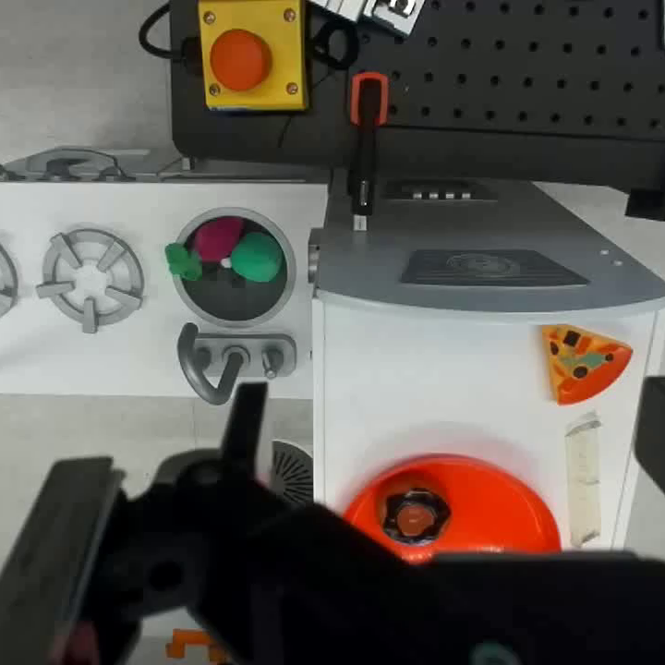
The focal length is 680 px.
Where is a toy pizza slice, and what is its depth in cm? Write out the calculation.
Location: (587, 356)
Endpoints: (548, 366), (632, 352)
Apparent span = √((632 - 548)² + (366 - 352)²) = 85 px
True span ≈ 6.0 cm
Distance from the camera = focal length × true span / apparent span = 680 × 6.0 / 85 = 48.0 cm
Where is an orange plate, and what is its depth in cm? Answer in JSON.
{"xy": [501, 520], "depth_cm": 54.9}
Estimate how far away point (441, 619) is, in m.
0.07
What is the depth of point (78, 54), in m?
1.21
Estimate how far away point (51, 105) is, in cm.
124.7
